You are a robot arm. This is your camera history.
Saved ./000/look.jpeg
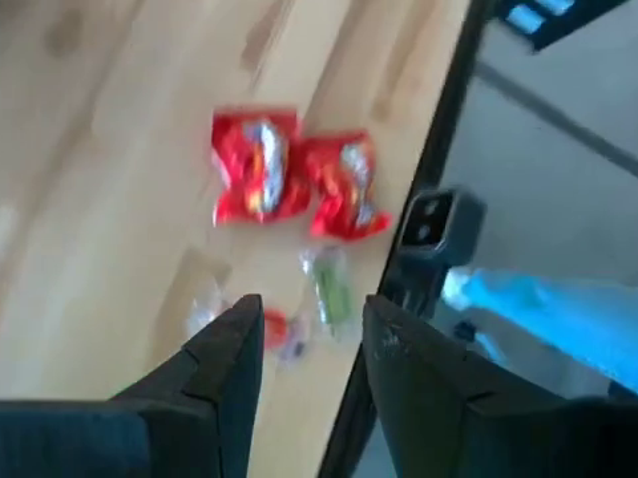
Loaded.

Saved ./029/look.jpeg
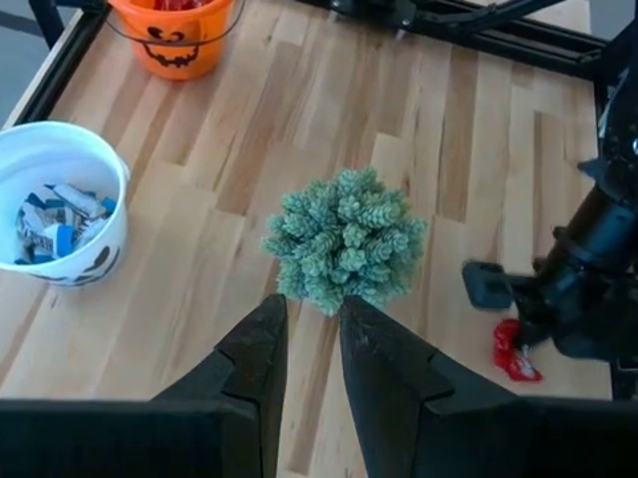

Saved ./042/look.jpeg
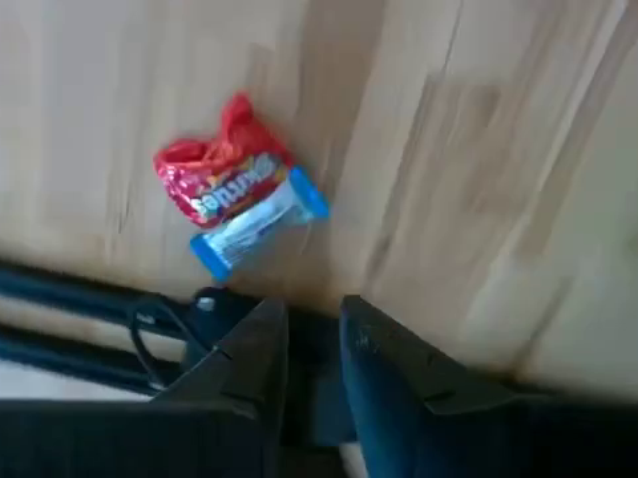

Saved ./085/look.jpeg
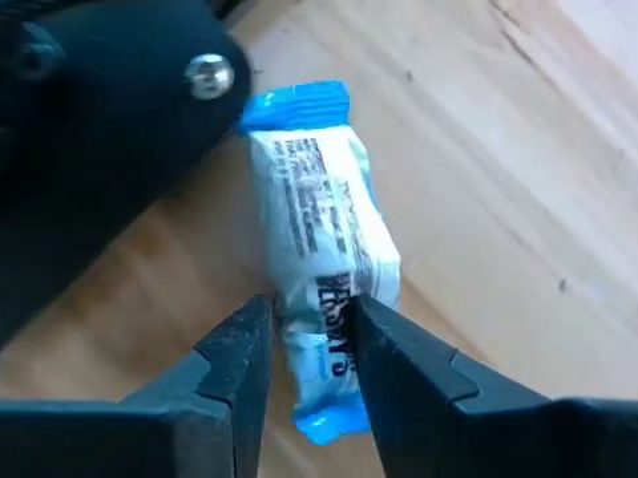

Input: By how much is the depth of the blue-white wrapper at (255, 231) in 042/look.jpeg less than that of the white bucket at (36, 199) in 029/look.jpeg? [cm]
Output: 18.8
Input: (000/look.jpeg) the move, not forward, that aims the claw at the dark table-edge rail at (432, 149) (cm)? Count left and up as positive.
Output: [-10.8, +1.0]
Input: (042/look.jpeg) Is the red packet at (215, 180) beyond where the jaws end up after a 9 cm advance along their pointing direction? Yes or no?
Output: yes
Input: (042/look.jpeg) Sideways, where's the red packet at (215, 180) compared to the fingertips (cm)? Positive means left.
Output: +4.7
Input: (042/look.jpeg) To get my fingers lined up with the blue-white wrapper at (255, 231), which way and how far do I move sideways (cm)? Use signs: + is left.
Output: +2.4
